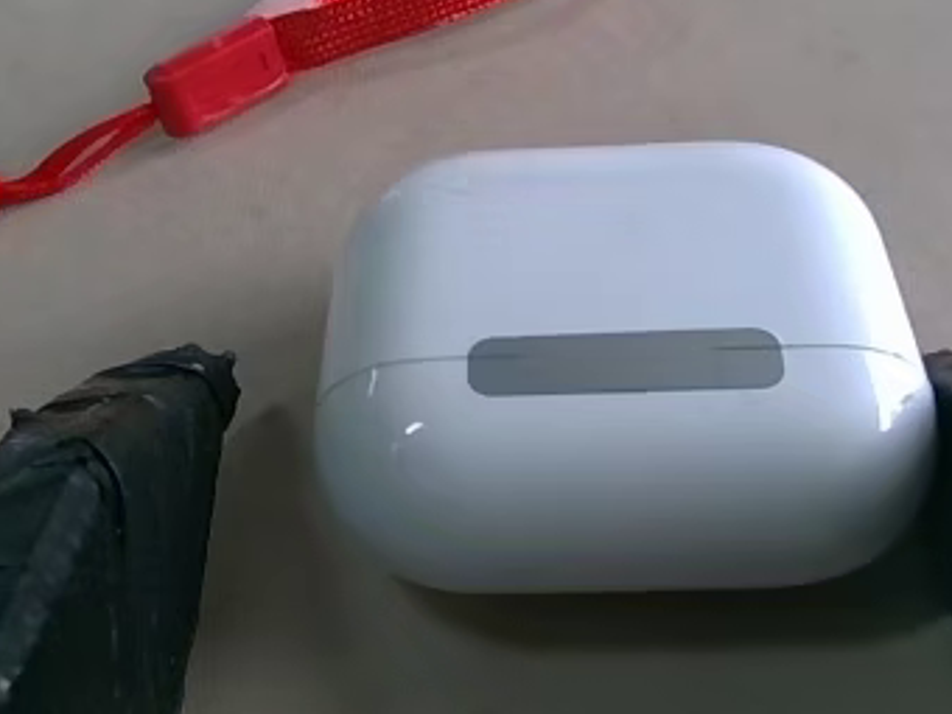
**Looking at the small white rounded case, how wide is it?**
4.8 centimeters

